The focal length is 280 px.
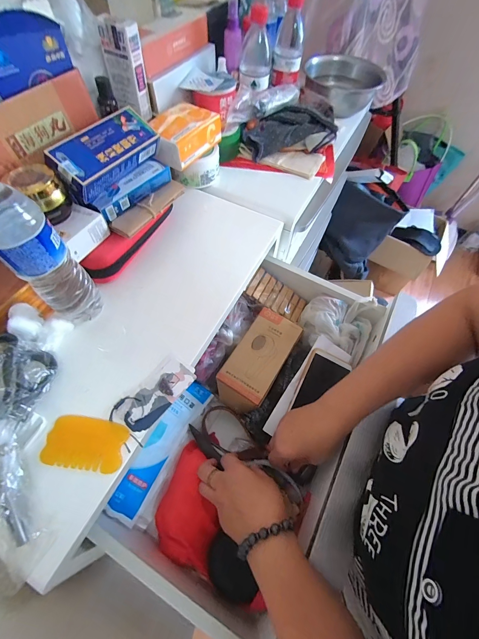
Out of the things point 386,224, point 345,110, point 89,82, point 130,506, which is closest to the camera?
point 130,506

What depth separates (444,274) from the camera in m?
1.681

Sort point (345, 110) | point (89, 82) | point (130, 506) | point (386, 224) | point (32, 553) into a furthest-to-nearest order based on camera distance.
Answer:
point (386, 224), point (345, 110), point (89, 82), point (130, 506), point (32, 553)

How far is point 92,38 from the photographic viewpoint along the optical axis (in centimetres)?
39.9

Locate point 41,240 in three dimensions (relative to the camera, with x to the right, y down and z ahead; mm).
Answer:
(-200, -79, 278)

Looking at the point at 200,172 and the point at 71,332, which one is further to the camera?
the point at 200,172

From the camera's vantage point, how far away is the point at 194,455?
1.385 ft

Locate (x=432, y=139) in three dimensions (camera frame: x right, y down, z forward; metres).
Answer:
(1.011, -0.946, 1.446)

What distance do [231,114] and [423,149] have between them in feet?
4.800

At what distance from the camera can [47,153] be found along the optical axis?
344 mm

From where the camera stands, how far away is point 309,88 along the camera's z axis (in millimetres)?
646

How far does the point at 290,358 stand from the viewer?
1.606ft

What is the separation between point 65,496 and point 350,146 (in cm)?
105.1

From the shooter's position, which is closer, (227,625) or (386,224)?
(227,625)

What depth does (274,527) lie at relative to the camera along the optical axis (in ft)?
0.945

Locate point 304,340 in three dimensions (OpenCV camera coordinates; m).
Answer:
(0.124, 0.040, 0.527)

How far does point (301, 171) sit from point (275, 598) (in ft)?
2.196

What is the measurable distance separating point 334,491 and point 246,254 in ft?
1.381

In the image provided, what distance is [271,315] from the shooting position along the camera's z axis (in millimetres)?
513

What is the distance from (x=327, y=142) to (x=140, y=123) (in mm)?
401

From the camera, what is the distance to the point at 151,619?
374 mm

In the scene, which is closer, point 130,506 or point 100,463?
point 100,463

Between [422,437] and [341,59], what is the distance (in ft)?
3.026
